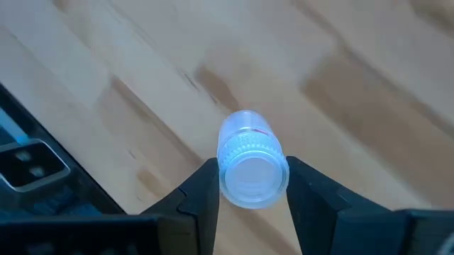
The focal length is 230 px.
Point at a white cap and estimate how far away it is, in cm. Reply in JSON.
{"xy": [251, 159], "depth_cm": 9.1}
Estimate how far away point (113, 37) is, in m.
0.185
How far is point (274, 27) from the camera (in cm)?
15.2
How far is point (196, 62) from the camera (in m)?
0.170
